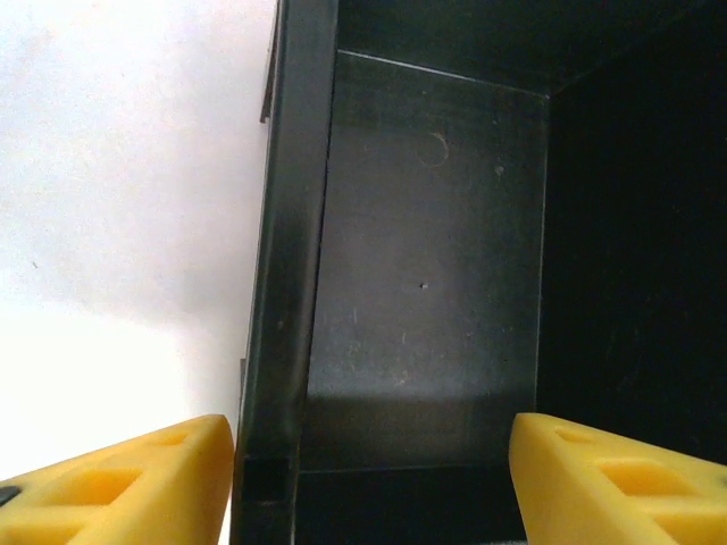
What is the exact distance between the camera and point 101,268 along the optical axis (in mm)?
134

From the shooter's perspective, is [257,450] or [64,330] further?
[64,330]

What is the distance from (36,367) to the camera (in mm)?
129

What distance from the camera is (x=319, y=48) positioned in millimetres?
75

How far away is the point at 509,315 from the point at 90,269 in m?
0.14

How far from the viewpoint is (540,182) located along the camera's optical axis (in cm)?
16.9

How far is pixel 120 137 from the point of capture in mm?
137

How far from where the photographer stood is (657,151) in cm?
13.1

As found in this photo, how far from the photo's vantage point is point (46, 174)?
5.15 inches

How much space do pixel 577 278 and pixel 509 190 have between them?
4.0 centimetres

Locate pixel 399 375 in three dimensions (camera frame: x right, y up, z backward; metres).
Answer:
(0.012, -0.035, -0.152)

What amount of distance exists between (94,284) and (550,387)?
0.514ft

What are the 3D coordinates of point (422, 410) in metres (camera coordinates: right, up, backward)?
(0.020, -0.048, -0.154)

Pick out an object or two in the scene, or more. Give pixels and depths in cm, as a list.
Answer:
- white table [125,204]: 13.6 cm

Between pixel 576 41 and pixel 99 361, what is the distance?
0.582ft

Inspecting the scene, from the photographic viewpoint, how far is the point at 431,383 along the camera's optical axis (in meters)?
0.16

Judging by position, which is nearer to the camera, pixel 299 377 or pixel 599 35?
pixel 299 377

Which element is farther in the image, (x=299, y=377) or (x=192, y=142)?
(x=192, y=142)
